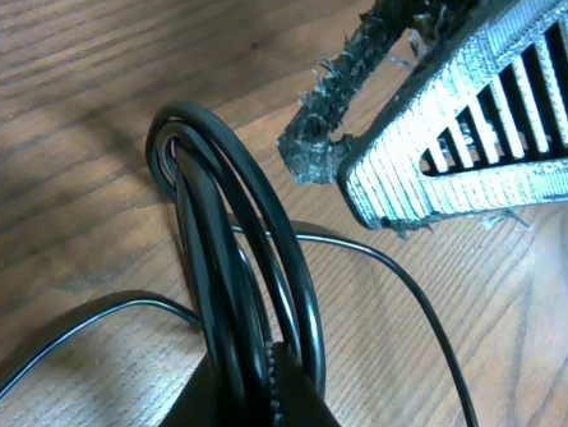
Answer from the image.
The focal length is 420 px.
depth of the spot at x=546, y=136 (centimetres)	10
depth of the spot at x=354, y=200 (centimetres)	9
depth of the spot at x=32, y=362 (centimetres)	14
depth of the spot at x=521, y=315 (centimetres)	29
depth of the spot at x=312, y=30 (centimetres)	25
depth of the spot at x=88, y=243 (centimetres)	16
